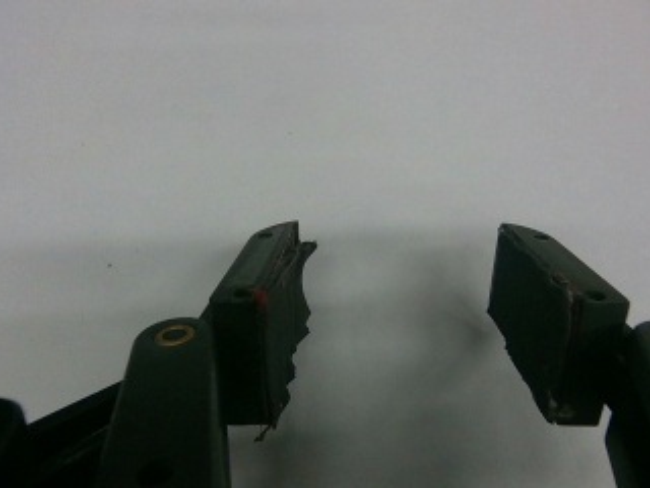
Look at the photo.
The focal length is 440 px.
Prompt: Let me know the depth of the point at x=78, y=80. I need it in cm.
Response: Close to 15.7 centimeters.

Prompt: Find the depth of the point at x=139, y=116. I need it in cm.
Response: Close to 14.8 centimeters.

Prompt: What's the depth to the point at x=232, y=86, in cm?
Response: Depth: 15.5 centimeters.

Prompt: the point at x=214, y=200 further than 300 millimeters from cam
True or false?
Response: False

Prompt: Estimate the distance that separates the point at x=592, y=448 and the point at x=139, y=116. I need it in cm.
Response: My estimate is 15.8 centimeters.

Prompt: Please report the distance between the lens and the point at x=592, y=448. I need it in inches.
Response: About 3.7 inches.

